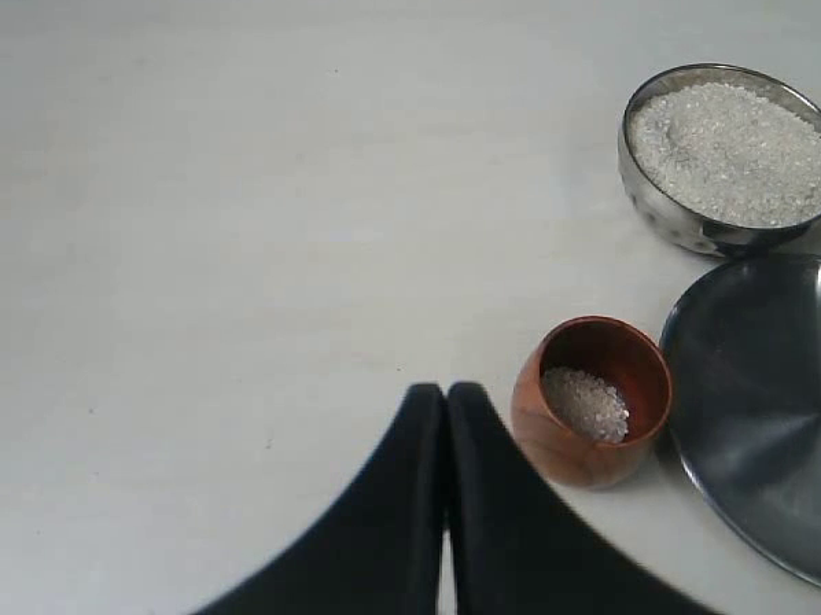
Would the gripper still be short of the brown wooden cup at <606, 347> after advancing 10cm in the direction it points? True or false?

True

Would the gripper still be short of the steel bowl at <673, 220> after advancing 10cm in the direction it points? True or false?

True

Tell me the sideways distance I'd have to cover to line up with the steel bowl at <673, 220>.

Right by 5.5in

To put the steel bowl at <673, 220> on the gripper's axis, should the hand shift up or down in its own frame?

Down

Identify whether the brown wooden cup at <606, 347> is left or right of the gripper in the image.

Right

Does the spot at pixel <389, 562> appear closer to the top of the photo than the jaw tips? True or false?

False

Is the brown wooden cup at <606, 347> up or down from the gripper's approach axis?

Down

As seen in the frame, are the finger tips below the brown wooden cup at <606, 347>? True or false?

True

